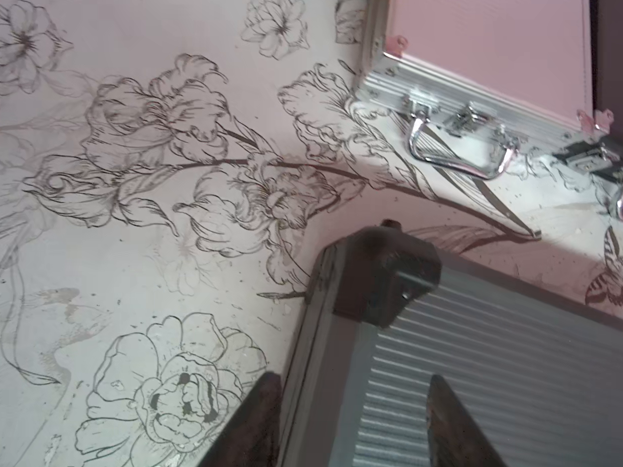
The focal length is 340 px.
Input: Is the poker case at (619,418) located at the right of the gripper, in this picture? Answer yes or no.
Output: Yes
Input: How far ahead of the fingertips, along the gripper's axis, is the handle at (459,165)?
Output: About 231 mm
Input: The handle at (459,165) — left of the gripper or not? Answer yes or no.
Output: No
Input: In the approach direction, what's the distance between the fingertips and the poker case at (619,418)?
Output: About 67 mm
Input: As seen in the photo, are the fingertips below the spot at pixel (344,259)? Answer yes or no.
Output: Yes
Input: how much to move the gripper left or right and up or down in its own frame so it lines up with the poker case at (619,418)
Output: 163 mm right, 117 mm down
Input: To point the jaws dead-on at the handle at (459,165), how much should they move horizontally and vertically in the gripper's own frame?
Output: 97 mm right, 25 mm down
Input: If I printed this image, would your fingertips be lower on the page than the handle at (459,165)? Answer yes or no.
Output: Yes
